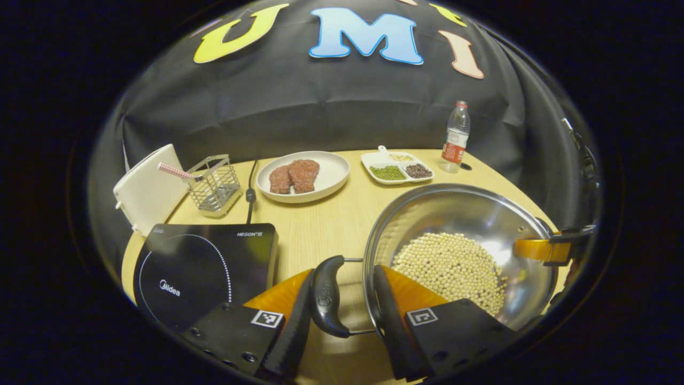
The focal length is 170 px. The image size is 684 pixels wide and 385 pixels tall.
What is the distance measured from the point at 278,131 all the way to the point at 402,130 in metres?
0.407

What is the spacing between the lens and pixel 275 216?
291 mm

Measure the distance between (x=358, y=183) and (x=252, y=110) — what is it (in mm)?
400

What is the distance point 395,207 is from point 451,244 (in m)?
0.126

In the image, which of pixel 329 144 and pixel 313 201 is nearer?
pixel 313 201

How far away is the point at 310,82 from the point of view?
1.241 feet

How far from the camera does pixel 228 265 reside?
14.1cm

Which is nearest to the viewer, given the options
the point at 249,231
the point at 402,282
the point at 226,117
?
the point at 402,282

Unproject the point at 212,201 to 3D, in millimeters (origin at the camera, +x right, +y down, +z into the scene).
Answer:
(-260, 14, 272)

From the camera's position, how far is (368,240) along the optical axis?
0.153m

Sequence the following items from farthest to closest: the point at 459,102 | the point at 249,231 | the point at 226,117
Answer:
the point at 226,117, the point at 459,102, the point at 249,231

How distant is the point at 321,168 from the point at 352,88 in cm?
29.1

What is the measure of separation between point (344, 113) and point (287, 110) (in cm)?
17.3

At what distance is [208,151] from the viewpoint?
1.474ft

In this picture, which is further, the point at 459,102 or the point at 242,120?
the point at 242,120

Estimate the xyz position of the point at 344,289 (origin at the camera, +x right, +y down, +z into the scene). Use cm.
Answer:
(0.3, 12.9, 17.8)

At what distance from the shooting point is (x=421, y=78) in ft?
1.278

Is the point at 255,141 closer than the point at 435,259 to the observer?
No

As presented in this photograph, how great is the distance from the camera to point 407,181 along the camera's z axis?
34.8 cm

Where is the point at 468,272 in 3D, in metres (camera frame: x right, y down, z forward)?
(0.174, 0.120, 0.162)

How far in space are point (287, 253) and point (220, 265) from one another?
0.103 metres

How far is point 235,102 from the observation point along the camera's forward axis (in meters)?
0.368

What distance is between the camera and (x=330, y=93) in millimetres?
412
